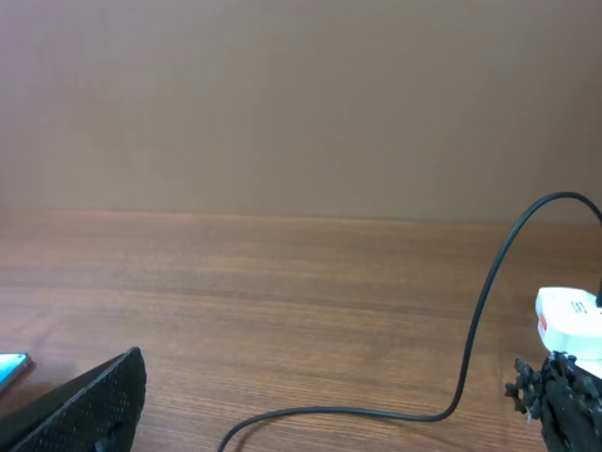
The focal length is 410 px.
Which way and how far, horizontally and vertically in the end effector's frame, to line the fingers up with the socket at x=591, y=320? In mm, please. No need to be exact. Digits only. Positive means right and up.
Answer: 185, -119
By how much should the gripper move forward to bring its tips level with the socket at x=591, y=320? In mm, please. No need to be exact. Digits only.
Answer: 174
